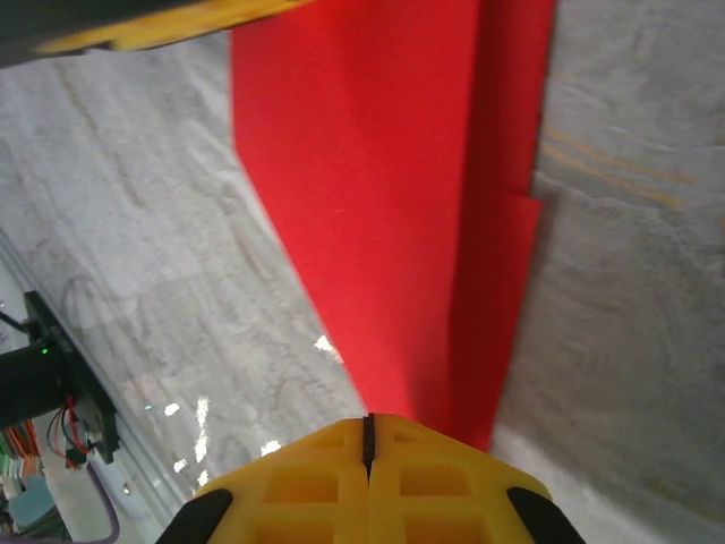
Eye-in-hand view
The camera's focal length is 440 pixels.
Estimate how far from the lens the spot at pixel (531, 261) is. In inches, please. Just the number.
3.3
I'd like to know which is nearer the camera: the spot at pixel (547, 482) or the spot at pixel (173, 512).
spot at pixel (547, 482)
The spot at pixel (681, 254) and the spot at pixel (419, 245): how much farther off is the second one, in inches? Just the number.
1.2
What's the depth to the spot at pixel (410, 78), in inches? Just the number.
3.5
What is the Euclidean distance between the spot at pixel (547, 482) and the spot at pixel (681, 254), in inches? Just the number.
2.2
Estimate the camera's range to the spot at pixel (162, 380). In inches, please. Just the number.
9.7
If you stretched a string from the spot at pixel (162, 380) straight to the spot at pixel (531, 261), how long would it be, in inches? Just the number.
8.9
